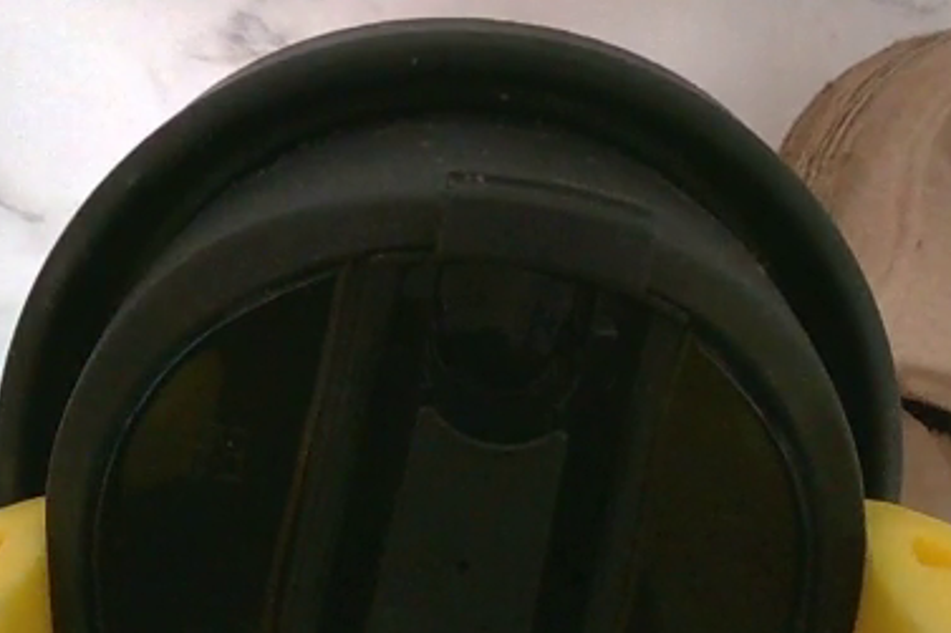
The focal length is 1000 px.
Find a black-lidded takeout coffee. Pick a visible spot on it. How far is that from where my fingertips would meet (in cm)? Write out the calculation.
Where the fingertips would meet: at (453, 554), depth ~ 9.3 cm
Black-lidded takeout coffee: at (450, 498), depth ~ 8.4 cm
Ahead = object depth - fingertip depth = 8.4 - 9.3 = -0.9 cm
Right of the fingertips ~ 0.0 cm
Down from the fingertips ~ -0.8 cm
Distance = sqrt(ahead**2 + right**2 + down**2) = sqrt((-0.9)**2 + 0.0**2 + (-0.8)**2) = 1.2 cm
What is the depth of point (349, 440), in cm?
8.2
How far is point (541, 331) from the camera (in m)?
0.08
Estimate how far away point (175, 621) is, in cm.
8.4
